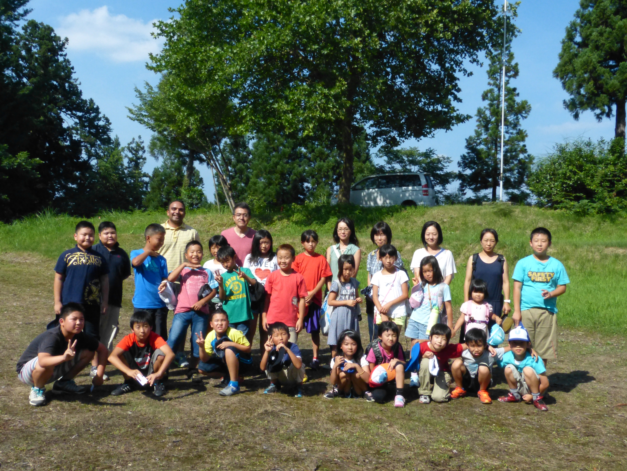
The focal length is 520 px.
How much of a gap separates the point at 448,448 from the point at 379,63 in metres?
14.5

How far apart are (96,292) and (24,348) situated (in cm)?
224

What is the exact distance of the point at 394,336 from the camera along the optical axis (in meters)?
4.80

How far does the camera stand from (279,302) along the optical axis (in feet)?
17.5

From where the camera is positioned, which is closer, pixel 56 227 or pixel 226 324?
pixel 226 324

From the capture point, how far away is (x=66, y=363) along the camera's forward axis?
4.60 meters

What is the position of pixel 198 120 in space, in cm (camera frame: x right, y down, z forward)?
(-410, -409, 1873)

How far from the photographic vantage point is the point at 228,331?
16.7ft

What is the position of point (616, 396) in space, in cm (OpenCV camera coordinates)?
(296, 157, 511)

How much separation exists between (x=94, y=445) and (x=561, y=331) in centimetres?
693

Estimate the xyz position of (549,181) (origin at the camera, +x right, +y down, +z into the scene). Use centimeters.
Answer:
(781, -177, 1734)

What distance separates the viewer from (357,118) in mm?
17969

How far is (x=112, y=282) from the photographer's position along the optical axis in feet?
17.1

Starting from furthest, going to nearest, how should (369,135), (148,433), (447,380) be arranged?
(369,135), (447,380), (148,433)

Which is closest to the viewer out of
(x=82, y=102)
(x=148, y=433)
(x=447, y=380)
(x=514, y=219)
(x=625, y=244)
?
(x=148, y=433)

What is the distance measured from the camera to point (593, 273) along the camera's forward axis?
11789mm

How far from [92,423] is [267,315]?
194 centimetres

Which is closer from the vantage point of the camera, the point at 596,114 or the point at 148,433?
the point at 148,433

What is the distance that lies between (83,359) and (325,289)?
110 inches

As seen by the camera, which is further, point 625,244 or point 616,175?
point 616,175

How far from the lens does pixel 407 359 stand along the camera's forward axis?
5766 mm

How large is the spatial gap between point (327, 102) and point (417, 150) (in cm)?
1450

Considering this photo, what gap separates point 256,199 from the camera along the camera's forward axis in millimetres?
24766
